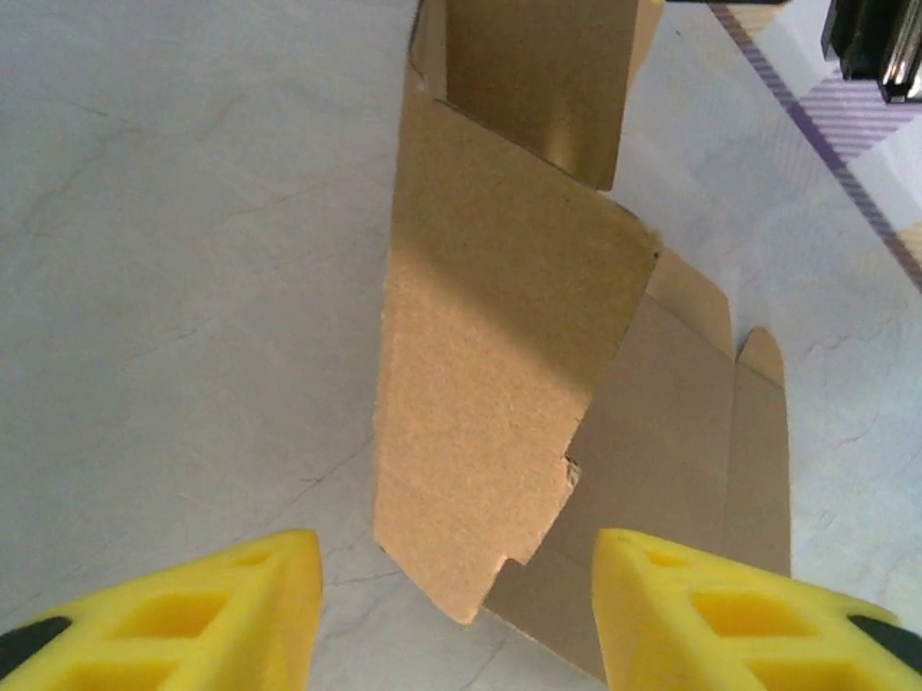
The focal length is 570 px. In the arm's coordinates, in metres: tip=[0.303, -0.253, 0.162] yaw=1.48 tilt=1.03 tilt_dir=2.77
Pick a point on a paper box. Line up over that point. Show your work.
Paper box: at (536, 305)
Spot straight below the gripper: (295, 618)
Gap right in the picture: about -0.002 m
Gap up in the picture: about 0.030 m
Picture right, in the arm's axes = (cos(yaw), sin(yaw)) = (cos(1.48), sin(1.48)) = (0.091, 0.996)
Picture up, in the arm's axes = (-sin(yaw), cos(yaw)) = (-0.996, 0.091)
Move = gap right * picture right + gap up * picture up = -0.002 * (0.091, 0.996) + 0.030 * (-0.996, 0.091) = (-0.030, 0.001) m
Goal = tip + move = (0.303, -0.253) + (-0.030, 0.001) = (0.273, -0.252) m
Distance to move = sqrt((-0.030)^2 + 0.001^2) = 0.030 m
Lined up to begin with (within 0.02 m)? 0.030 >= 0.02, so no
